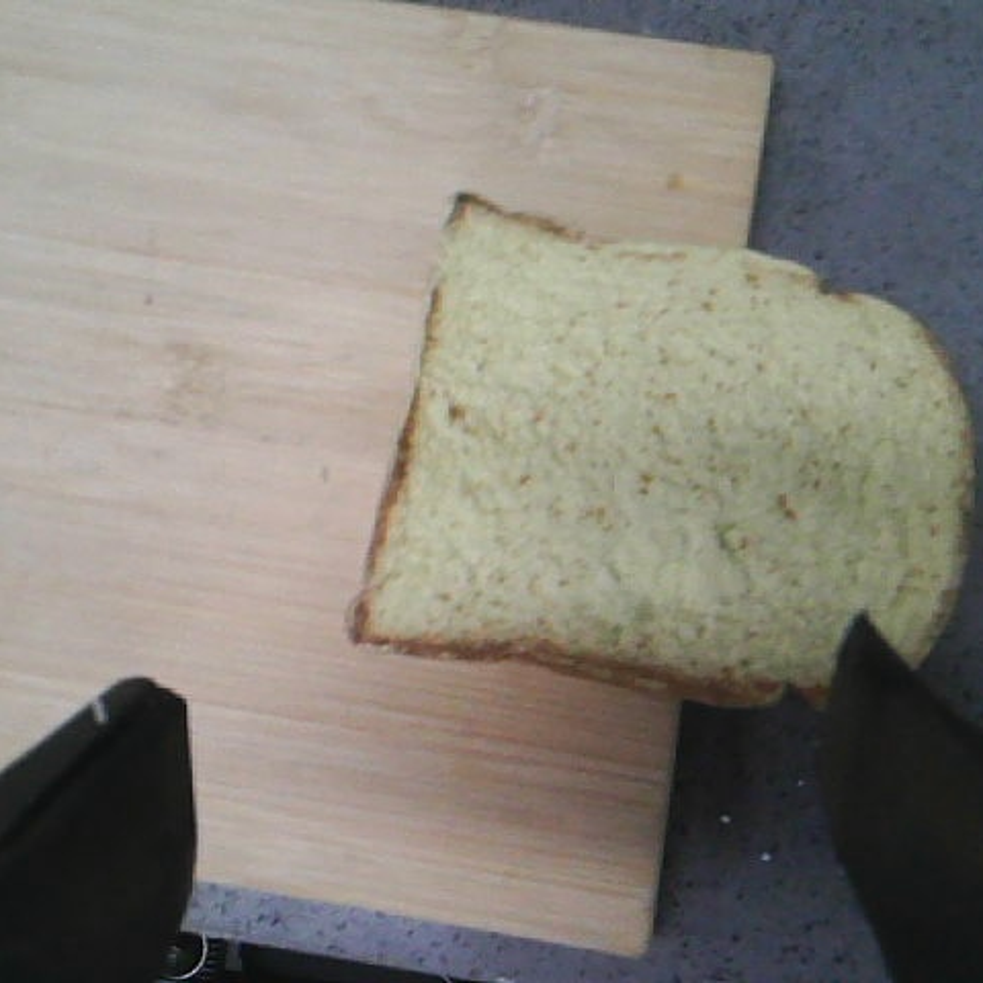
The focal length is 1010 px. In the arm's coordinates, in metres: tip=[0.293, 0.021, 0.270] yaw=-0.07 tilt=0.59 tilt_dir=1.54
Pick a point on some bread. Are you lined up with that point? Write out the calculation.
Bread: pixel (680, 455)
Going straight down, the gripper lands at: (521, 724)
Offset right in the picture: about 0.042 m
Offset up in the picture: about 0.064 m
Picture right, in the arm's axes = (cos(yaw), sin(yaw)) = (cos(-0.07), sin(-0.07)) = (0.998, -0.070)
Picture up, in the arm's axes = (-sin(yaw), cos(yaw)) = (0.070, 0.998)
Move = offset right * picture right + offset up * picture up = 0.042 * (0.998, -0.070) + 0.064 * (0.070, 0.998) = (0.046, 0.061) m
New position = tip + move = (0.293, 0.021) + (0.046, 0.061) = (0.339, 0.082) m
Length of the move = sqrt(0.046^2 + 0.061^2) = 0.076 m
Lined up (within 0.02 m)? 0.076 >= 0.02, so no
